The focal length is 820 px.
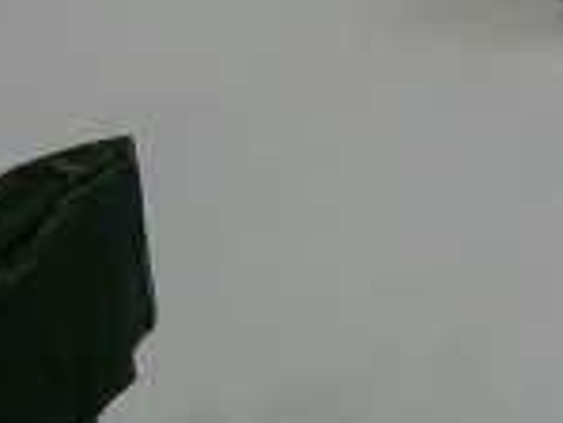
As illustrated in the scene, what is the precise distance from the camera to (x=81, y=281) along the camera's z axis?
8.3 centimetres

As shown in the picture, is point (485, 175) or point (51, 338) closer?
point (51, 338)

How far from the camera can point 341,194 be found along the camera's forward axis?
0.749 feet

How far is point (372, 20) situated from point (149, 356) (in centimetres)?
14.6

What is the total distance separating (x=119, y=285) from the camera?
0.292 ft

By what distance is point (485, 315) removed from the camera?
19.1cm

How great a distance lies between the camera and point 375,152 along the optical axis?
23.9cm

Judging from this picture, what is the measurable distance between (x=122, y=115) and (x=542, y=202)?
0.134 meters

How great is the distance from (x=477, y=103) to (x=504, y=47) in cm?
3.1

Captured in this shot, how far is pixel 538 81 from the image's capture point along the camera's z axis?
0.249m

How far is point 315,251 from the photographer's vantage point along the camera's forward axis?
216mm

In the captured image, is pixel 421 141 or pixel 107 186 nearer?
pixel 107 186

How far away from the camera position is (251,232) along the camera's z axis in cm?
22.5

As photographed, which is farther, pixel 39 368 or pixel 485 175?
pixel 485 175

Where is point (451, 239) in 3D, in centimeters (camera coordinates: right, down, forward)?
(4.4, 0.7, 21.0)

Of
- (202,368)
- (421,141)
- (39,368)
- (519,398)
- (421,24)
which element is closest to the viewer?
(39,368)

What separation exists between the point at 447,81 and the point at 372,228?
0.067m

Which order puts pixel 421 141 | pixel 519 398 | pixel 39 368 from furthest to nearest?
pixel 421 141 > pixel 519 398 > pixel 39 368

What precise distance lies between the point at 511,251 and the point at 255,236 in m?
0.067

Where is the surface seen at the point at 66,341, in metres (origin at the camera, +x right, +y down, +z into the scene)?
(-0.018, 0.011, 0.081)

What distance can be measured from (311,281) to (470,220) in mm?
44

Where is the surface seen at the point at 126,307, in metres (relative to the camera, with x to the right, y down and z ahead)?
(-0.015, 0.010, 0.090)

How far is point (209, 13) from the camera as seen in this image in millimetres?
308
